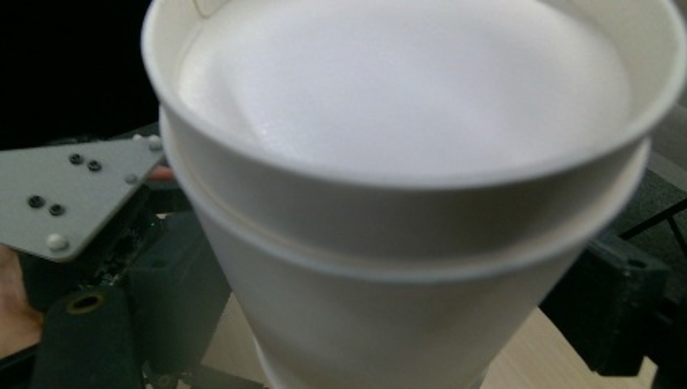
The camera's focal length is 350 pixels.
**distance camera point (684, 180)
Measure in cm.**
around 127.3 centimeters

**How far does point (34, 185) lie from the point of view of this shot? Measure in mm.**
around 142 millimeters

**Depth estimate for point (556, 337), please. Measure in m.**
around 0.361 meters

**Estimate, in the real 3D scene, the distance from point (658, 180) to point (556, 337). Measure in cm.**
around 132.2 centimeters

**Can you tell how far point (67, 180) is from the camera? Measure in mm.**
around 149 millimeters

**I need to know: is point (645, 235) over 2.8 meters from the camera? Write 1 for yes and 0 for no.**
0

